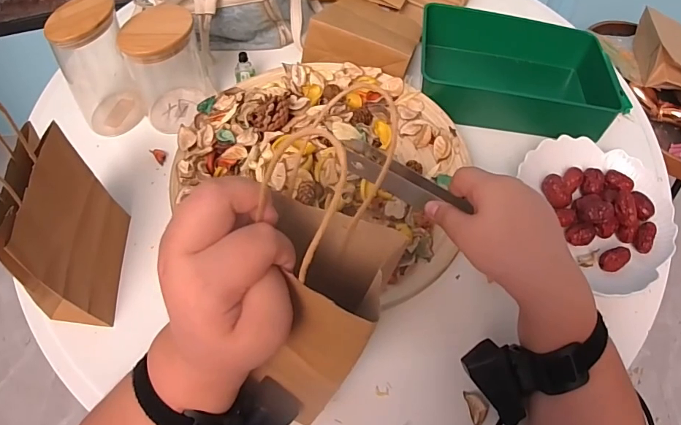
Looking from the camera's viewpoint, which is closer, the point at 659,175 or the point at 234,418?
the point at 234,418

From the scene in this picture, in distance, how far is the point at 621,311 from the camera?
0.384 metres

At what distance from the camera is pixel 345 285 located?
0.295 metres

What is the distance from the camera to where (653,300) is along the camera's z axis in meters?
0.387

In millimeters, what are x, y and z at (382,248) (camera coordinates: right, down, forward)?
(26, 23, 284)

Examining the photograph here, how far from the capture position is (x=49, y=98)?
20.53 inches

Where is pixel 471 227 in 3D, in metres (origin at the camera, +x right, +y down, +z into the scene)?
(0.092, 0.012, 0.310)

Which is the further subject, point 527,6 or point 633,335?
point 527,6

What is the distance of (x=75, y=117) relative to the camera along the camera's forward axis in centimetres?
50.4

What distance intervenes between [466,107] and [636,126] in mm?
262

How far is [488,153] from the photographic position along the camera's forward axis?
0.485 metres

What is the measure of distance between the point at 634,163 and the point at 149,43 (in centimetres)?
53.8

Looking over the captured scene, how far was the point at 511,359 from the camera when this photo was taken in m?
0.302

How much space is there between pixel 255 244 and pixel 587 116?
47.2 cm

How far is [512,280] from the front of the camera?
0.292 metres

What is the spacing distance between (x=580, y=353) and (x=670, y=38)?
767 millimetres

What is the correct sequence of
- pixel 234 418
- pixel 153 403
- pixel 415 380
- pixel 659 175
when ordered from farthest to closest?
pixel 659 175
pixel 415 380
pixel 234 418
pixel 153 403

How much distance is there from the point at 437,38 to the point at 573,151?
9.55 inches

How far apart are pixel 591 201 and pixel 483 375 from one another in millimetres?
223

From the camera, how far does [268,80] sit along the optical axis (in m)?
0.475

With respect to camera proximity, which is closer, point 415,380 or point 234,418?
point 234,418

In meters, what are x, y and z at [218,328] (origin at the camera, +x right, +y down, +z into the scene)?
(-0.057, 0.055, 0.200)

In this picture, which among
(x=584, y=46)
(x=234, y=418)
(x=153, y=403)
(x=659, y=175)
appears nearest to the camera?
(x=153, y=403)
